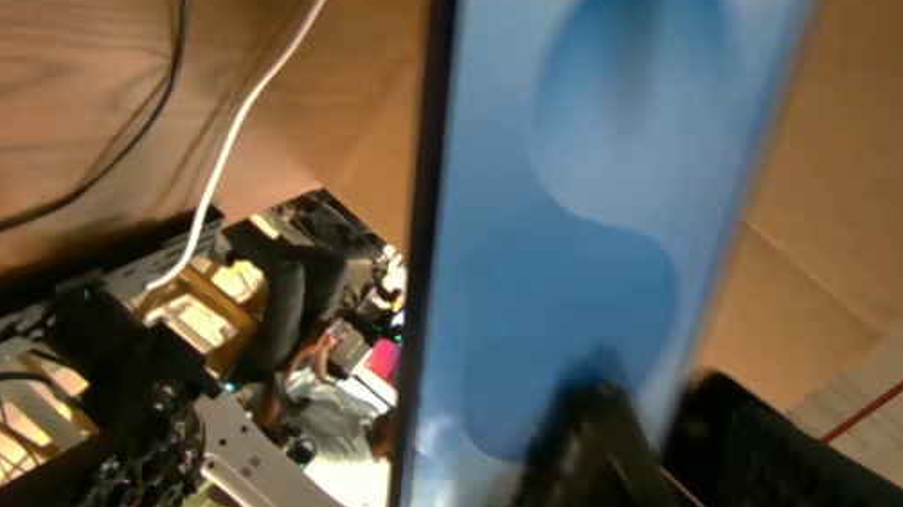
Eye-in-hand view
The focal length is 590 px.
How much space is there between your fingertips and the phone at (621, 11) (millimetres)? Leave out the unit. 71
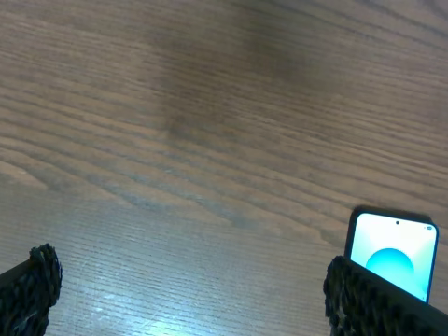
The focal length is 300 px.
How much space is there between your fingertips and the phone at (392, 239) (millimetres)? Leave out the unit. 244
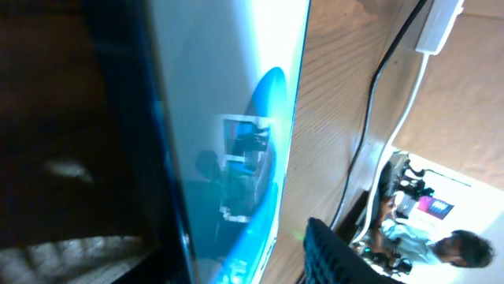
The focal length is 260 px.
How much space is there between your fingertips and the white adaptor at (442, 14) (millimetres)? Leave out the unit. 351
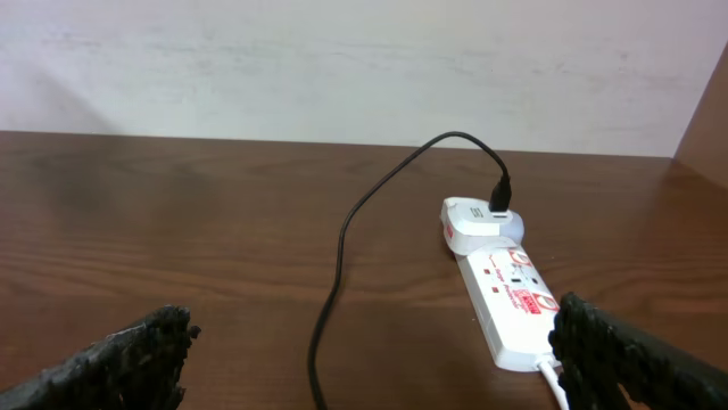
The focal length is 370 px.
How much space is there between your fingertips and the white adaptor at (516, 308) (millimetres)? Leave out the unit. 236
